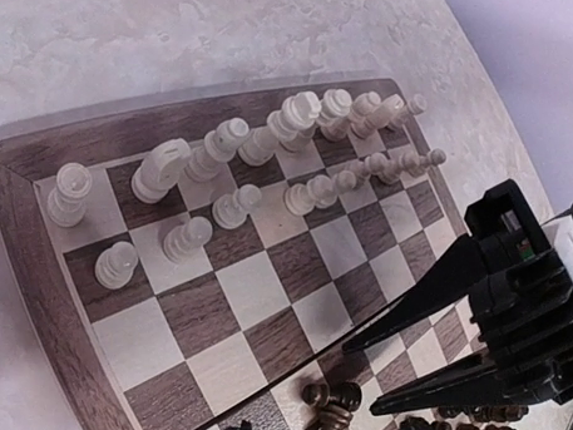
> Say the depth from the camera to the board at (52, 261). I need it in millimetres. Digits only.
160
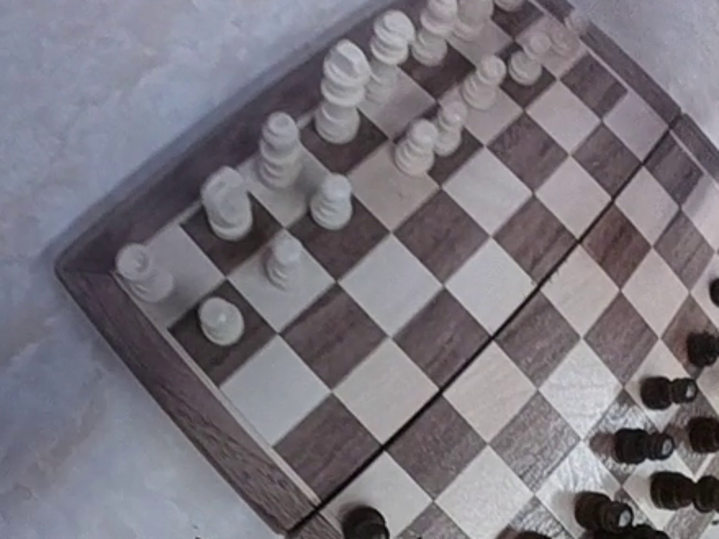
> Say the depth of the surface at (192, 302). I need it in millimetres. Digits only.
216
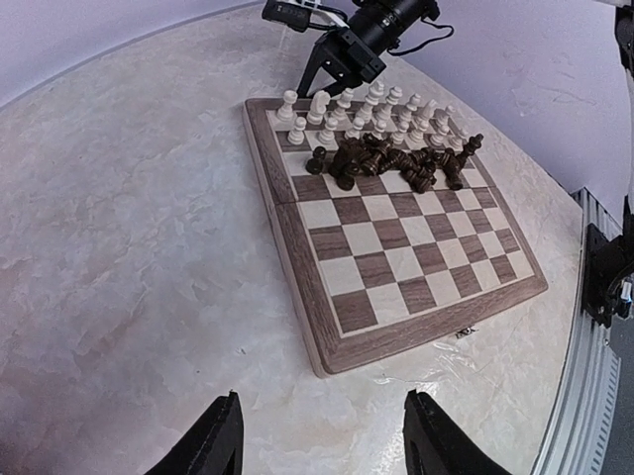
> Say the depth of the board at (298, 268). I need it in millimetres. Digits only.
266
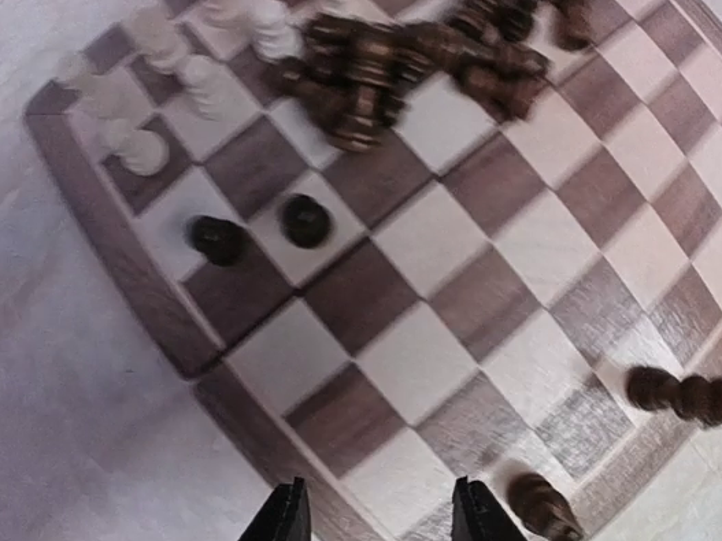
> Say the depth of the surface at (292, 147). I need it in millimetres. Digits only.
165
